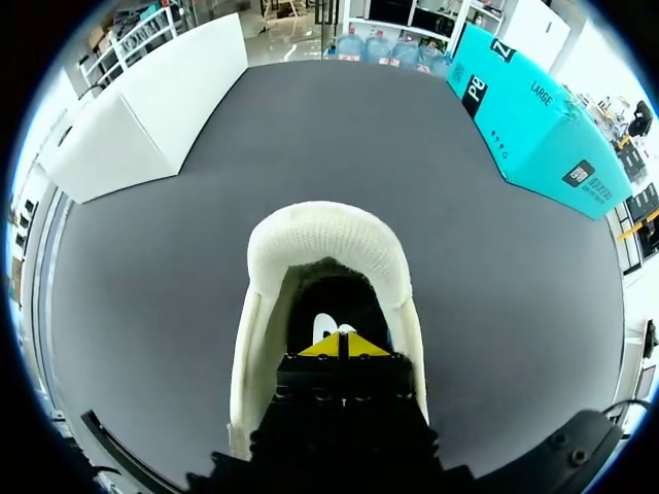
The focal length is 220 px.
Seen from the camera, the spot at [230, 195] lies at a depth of 0.183 m.
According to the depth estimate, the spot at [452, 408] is 0.133 m from the camera.
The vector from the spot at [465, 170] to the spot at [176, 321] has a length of 0.340 m.
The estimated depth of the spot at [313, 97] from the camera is 0.241 m.
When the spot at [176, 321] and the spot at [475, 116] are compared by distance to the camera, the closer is the spot at [176, 321].
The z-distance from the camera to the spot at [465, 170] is 0.214 m.
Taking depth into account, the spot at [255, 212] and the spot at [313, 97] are 0.194 m apart.
